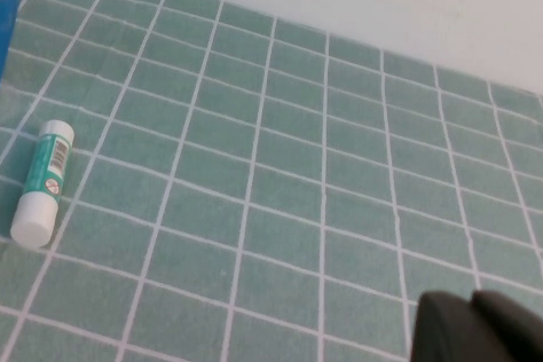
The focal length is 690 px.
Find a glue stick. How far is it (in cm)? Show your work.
Location: (32, 229)
Edges: (26, 179), (60, 188)
Size in pixels = sqrt((60 - 26)^2 + (188 - 179)^2) = 35 px
Actual size: about 1.9 cm
Distance from the camera = focal length * actual size / size in pixels = 690 * 1.9 / 35 = 37.5 cm
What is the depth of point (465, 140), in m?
0.546
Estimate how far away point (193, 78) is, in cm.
51.8
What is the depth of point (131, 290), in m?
0.355
